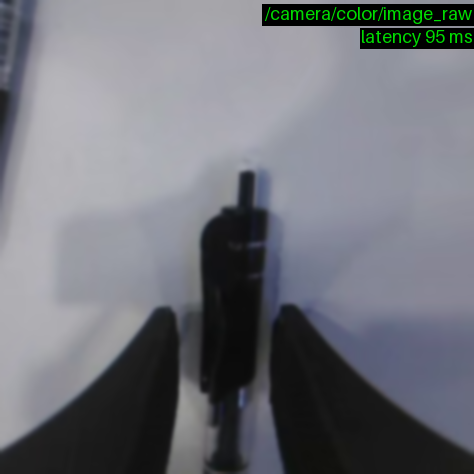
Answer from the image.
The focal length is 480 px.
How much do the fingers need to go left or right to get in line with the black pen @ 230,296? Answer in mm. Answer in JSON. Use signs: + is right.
{"right_mm": 2}
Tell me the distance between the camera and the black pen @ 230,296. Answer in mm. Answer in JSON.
{"value_mm": 117}
